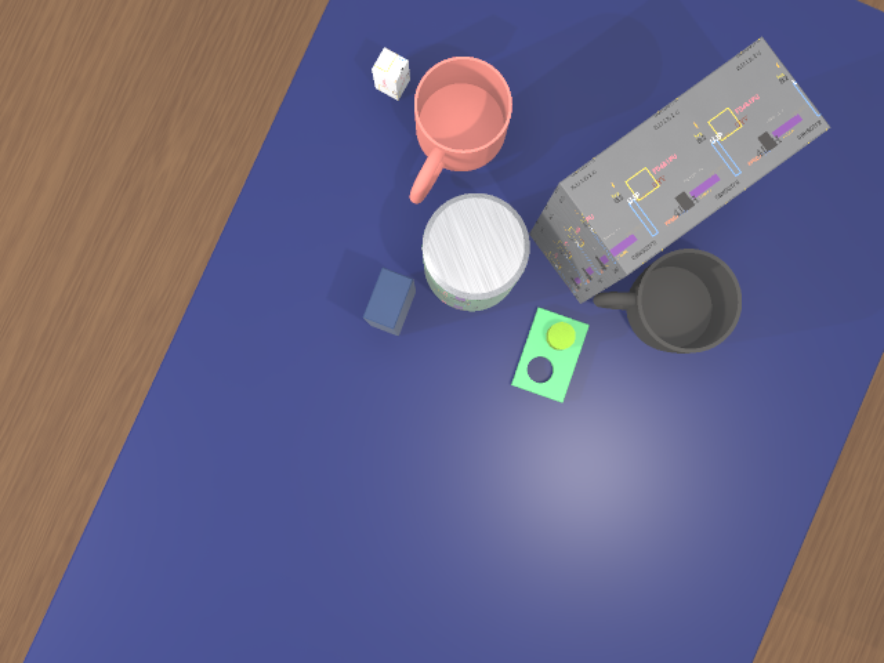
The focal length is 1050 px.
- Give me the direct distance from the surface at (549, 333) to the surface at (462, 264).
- ~117 millimetres
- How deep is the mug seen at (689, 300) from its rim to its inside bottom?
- ~61 millimetres
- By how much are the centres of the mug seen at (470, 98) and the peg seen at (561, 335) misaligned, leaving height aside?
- ~184 millimetres
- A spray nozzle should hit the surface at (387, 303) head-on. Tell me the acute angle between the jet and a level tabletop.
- ~90°
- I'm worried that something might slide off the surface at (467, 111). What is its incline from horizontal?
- ~0°
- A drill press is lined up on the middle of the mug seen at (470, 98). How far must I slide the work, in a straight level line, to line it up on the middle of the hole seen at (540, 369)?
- ~202 millimetres
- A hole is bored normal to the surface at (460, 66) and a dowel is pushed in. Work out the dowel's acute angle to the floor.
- ~0°
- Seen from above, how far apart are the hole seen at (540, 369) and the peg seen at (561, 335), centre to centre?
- ~30 millimetres
